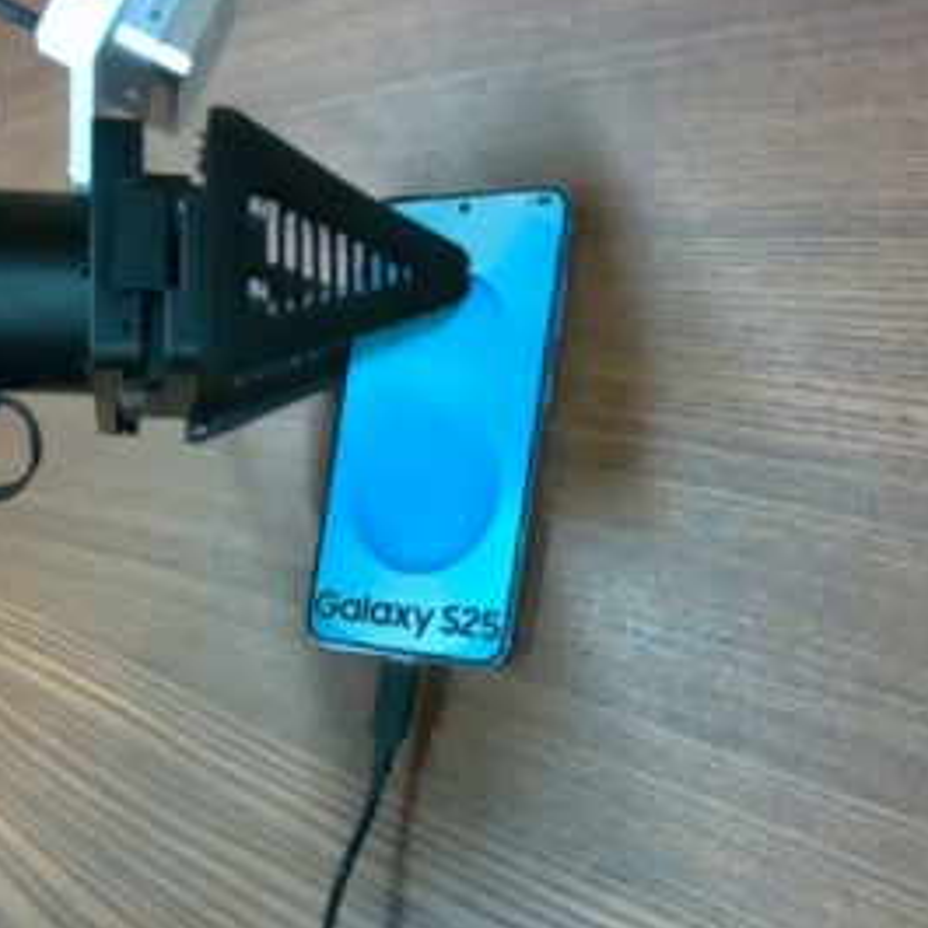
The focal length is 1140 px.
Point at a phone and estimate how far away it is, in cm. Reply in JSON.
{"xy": [432, 488], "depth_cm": 35.2}
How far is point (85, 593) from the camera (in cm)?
48.3
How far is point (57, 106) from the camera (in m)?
0.555
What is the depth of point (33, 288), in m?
0.286
